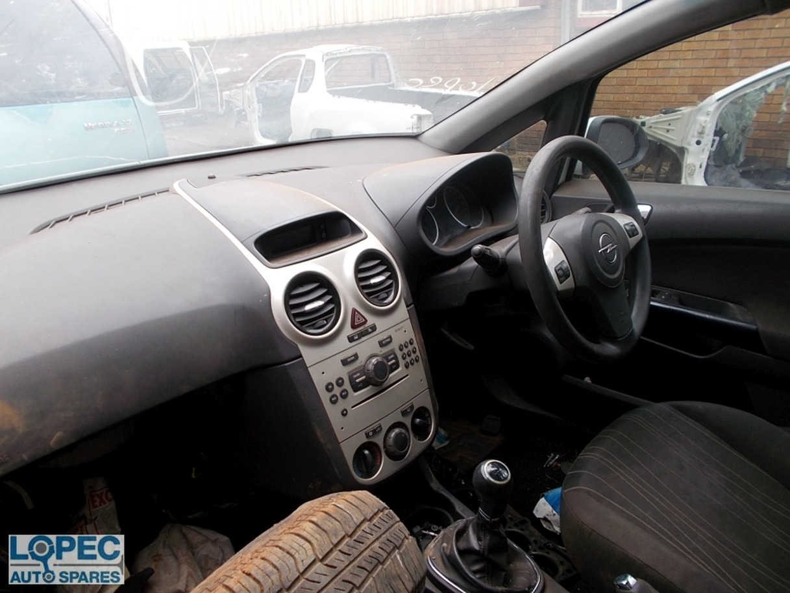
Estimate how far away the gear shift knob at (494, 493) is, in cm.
78.5
